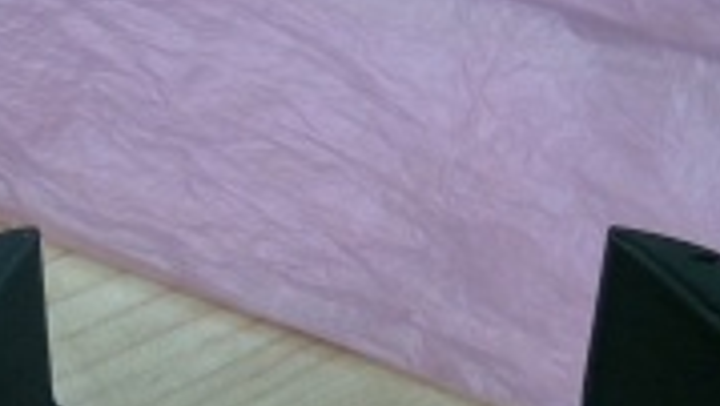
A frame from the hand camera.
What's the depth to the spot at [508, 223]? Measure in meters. About 0.188m.
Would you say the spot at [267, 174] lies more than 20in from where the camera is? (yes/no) No
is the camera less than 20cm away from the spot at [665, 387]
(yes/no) Yes
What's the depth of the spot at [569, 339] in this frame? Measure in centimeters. Maybe 17.1cm.
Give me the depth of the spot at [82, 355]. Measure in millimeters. It's about 149mm away.
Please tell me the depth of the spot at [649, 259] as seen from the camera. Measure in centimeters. The depth is 9.8cm.
